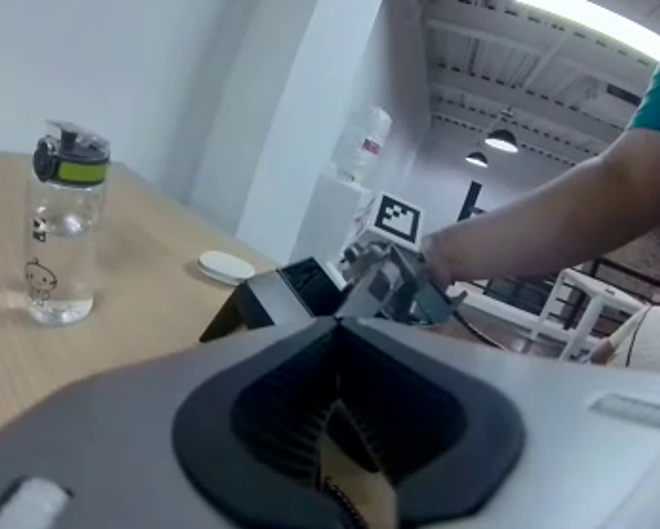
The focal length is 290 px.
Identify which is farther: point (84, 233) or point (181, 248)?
point (181, 248)

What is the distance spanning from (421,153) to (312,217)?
336.8 centimetres

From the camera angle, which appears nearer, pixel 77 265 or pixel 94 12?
pixel 77 265

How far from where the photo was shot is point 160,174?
0.772 meters

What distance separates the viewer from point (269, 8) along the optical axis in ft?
2.171

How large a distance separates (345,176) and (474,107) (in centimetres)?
352.1

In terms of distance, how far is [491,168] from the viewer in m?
3.915

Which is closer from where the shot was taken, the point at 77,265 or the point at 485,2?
the point at 77,265

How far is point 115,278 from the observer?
0.913ft

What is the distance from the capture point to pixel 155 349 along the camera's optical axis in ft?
0.770

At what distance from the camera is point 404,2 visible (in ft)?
5.256

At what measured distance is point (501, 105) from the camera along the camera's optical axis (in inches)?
128.52

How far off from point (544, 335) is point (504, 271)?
261.7 cm

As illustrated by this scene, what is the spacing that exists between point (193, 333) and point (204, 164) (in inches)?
31.35

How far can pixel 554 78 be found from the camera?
2380 mm

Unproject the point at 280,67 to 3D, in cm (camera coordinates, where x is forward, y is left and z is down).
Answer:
(70.9, 15.0, -57.7)

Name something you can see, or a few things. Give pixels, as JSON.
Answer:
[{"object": "cord", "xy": [358, 516]}]

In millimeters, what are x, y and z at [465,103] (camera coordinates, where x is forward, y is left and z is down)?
(3579, -2064, -2292)
